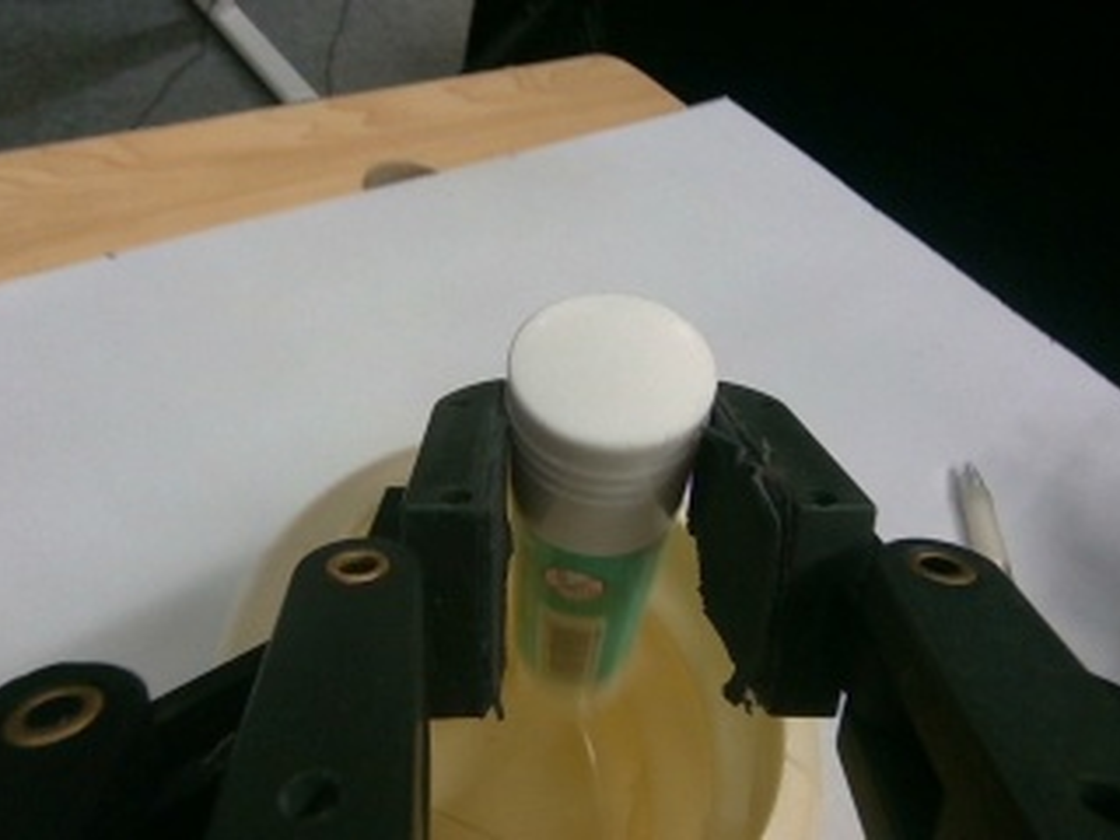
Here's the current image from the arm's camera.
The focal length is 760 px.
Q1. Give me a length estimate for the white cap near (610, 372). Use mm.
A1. 35

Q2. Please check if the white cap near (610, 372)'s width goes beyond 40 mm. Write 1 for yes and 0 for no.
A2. 0

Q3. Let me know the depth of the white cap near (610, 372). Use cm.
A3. 9.4

